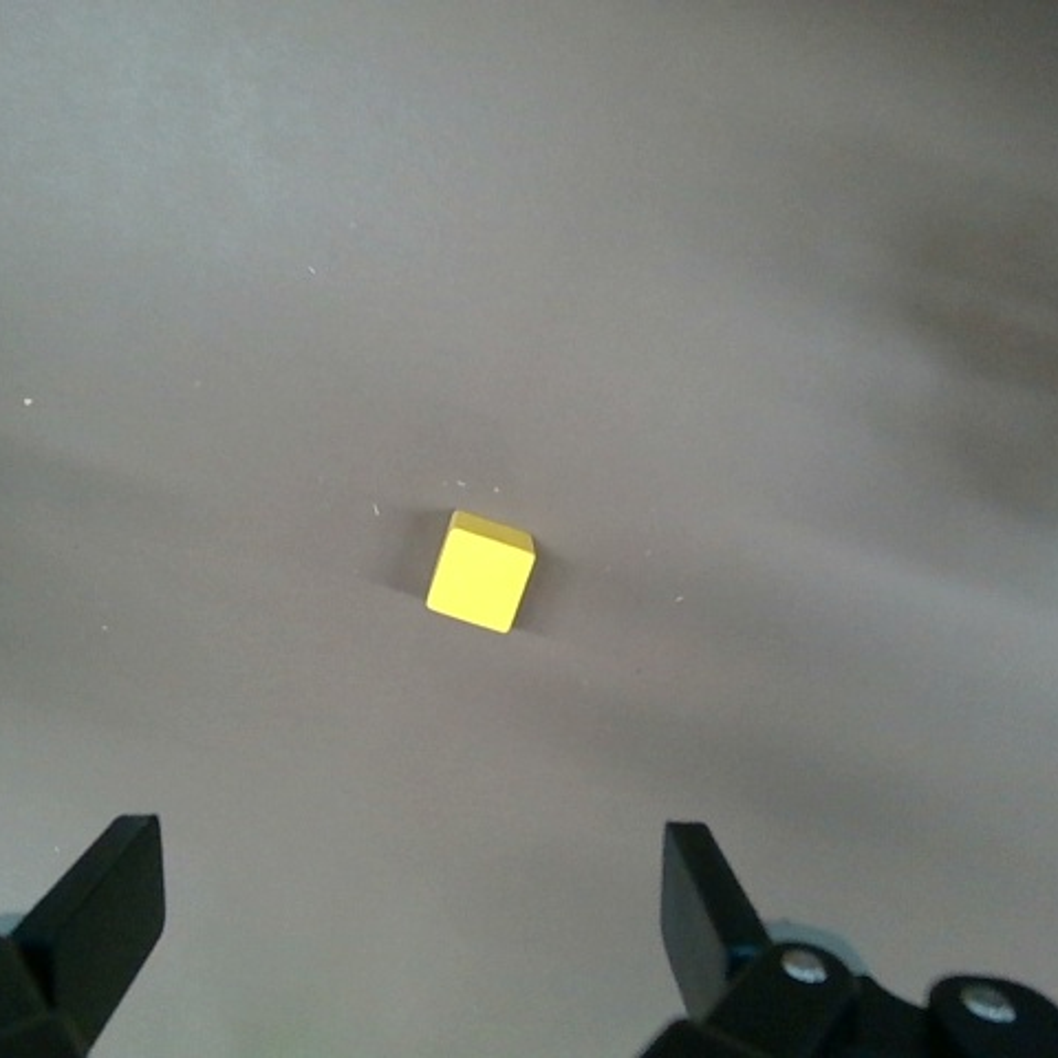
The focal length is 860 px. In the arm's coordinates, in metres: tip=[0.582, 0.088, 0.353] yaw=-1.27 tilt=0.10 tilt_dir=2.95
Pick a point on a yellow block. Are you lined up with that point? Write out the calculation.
Yellow block: pixel (488, 556)
Where the gripper would land: (482, 508)
Offset right in the picture ≈ 0.005 m
Offset up in the picture ≈ -0.018 m
Picture right, in the arm's axes = (cos(yaw), sin(yaw)) = (cos(-1.27), sin(-1.27)) = (0.296, -0.955)
Picture up, in the arm's axes = (-sin(yaw), cos(yaw)) = (0.955, 0.296)
Move = offset right × picture right + offset up × picture up = 0.005 × (0.296, -0.955) + (-0.018) × (0.955, 0.296) = (-0.016, -0.010) m
Goal = tip + move = (0.582, 0.088) + (-0.016, -0.010) = (0.566, 0.078) m
Distance to move = √((-0.016)² + (-0.010)²) = 0.019 m
Lined up (within 0.02 m)? 0.019 < 0.02, so yes
